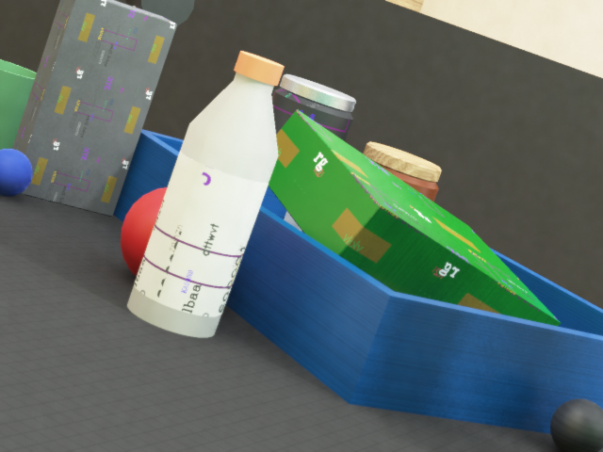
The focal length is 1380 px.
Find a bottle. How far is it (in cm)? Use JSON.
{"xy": [210, 205], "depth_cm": 88.2}
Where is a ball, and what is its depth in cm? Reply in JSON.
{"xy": [14, 172], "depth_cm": 108.7}
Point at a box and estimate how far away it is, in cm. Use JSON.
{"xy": [390, 226], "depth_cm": 97.9}
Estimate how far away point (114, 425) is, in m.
0.695
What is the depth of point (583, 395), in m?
0.989
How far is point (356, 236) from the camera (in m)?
0.972
